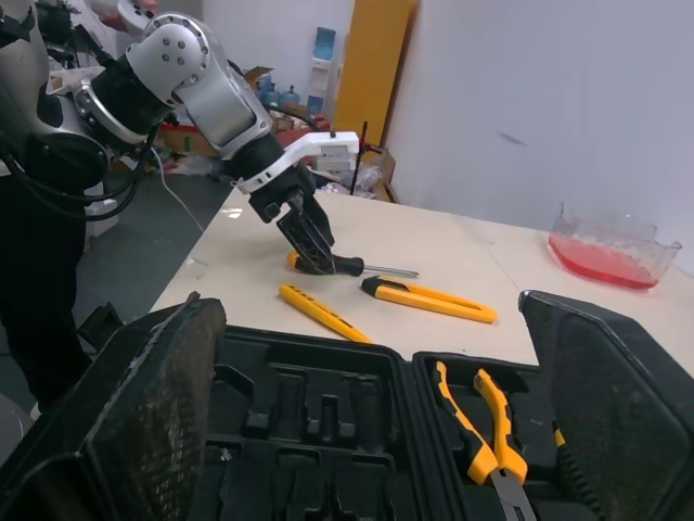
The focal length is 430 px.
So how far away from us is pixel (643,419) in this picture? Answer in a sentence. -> Seen from the camera, pixel (643,419) lies at a depth of 6.0 cm.
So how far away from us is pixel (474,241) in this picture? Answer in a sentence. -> Seen from the camera, pixel (474,241) lies at a depth of 66.2 cm.
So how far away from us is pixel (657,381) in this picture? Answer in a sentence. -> Seen from the camera, pixel (657,381) lies at a depth of 5.9 cm.
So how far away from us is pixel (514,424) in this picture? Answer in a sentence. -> Seen from the camera, pixel (514,424) lies at a depth of 27.6 cm.
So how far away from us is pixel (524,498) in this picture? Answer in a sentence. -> Seen from the camera, pixel (524,498) lies at a depth of 22.6 cm.
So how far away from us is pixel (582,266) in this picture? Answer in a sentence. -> Seen from the camera, pixel (582,266) lies at a depth of 61.1 cm.
